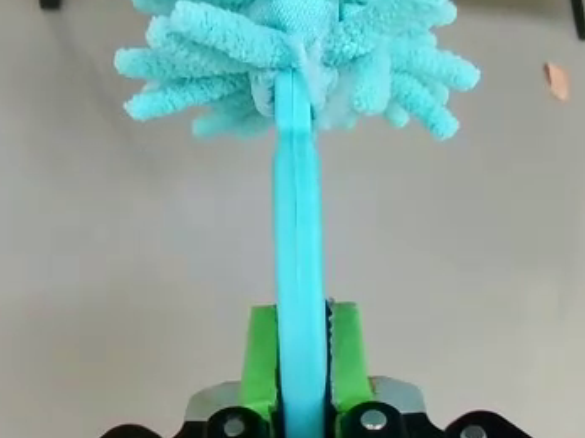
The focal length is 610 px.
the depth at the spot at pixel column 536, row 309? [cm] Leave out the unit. 43.0
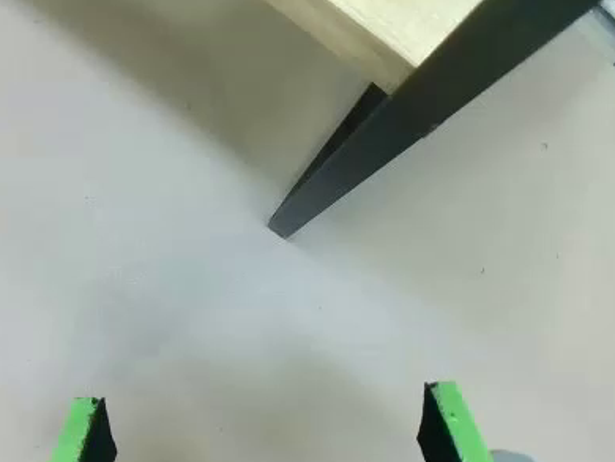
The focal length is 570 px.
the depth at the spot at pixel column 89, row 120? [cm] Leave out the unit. 25.0
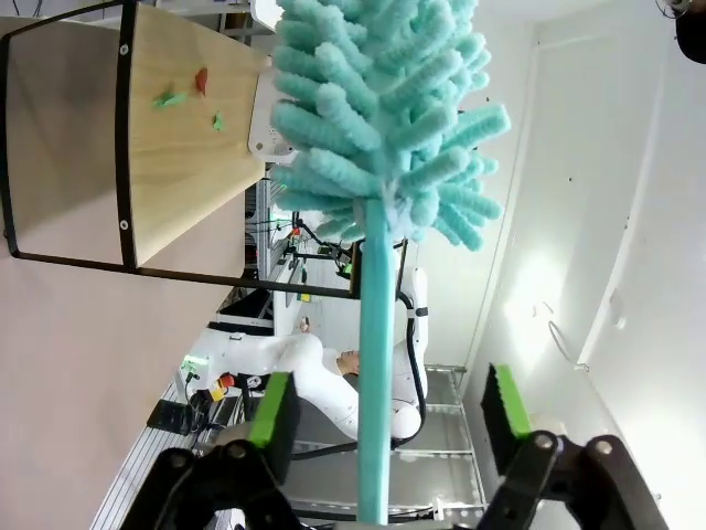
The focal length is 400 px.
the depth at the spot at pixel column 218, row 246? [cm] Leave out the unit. 91.5
